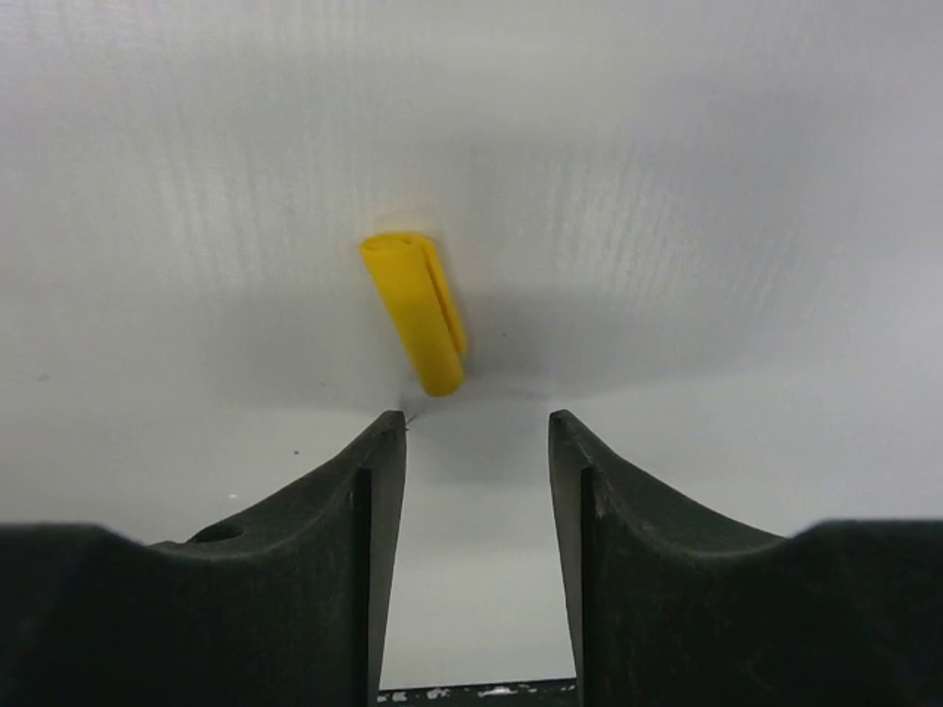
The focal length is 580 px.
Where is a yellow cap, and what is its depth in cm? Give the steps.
Location: (404, 265)
Opposite edges: (393, 322), (451, 299)
Apparent size = √((451 − 393)² + (322 − 299)²) = 62 px
Actual size ≈ 1.4 cm
Distance = focal length × actual size / apparent size = 580 × 1.4 / 62 = 13.1 cm
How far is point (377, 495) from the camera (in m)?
0.104
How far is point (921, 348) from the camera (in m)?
0.161
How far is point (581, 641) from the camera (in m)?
0.102
